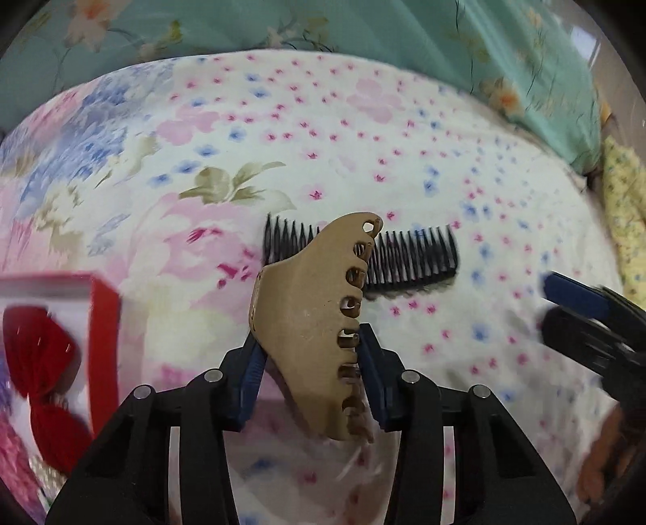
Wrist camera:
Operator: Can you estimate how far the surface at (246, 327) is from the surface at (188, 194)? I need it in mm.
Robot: Approx. 98mm
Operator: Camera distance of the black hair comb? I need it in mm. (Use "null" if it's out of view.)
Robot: Approx. 157mm
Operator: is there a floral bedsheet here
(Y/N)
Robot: Y
